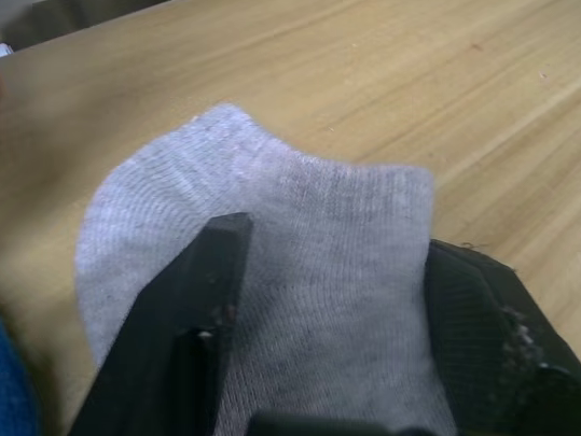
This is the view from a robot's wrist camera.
<question>Which of point (286, 12) and the grey sock at (288, 250) is at the front, depth-wise?</question>
<answer>The grey sock at (288, 250).</answer>
<question>Which of point (194, 134) and point (453, 293) is at the front, depth-wise?</question>
<answer>Point (453, 293).</answer>
<question>Which of point (501, 202) and point (240, 309) is at the front, depth-wise?</question>
<answer>Point (240, 309).</answer>
